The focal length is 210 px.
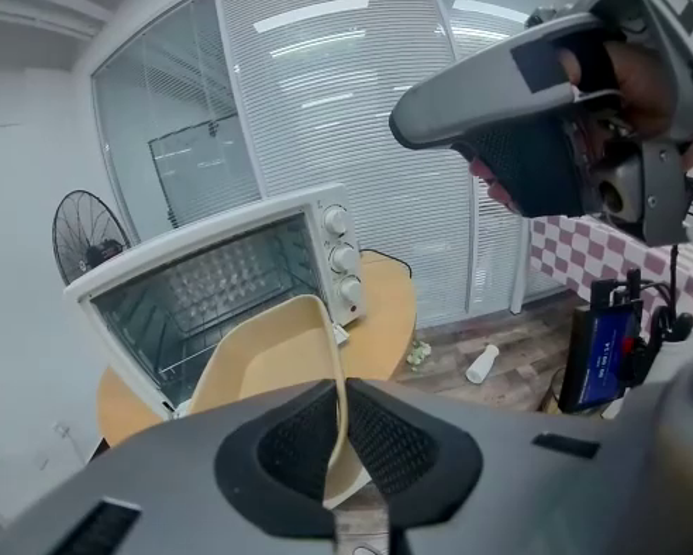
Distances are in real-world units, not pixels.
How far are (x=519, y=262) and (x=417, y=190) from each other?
83.3cm

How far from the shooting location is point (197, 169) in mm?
939

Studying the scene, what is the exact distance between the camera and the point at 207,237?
8.76 inches

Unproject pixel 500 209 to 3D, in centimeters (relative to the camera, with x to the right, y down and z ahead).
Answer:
(87.9, -37.9, 102.9)

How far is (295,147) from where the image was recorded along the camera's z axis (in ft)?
2.904

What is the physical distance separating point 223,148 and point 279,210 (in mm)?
1018

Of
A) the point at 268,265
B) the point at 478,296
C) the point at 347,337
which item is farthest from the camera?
the point at 478,296

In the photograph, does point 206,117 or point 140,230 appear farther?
point 140,230

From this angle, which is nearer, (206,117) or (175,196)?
(206,117)

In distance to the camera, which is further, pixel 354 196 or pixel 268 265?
pixel 354 196

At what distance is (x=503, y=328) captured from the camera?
118.9 centimetres

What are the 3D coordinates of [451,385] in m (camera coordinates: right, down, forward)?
(0.528, 0.543, 0.954)

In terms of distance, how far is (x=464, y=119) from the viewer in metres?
0.063

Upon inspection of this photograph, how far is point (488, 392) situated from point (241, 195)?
162.2 centimetres

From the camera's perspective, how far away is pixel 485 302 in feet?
4.325

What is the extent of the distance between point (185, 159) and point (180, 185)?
0.500 ft

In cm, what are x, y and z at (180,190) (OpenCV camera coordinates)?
(-96.9, -50.4, 98.8)

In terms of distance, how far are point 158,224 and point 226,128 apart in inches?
30.55

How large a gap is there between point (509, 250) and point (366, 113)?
1.136 m

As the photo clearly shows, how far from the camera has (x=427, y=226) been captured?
108.3cm

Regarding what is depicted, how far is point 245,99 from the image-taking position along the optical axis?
29.84 inches

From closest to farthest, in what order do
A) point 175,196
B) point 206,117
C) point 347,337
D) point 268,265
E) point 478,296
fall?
point 347,337 < point 268,265 < point 206,117 < point 175,196 < point 478,296

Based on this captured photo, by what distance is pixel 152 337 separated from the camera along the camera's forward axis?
0.291 metres
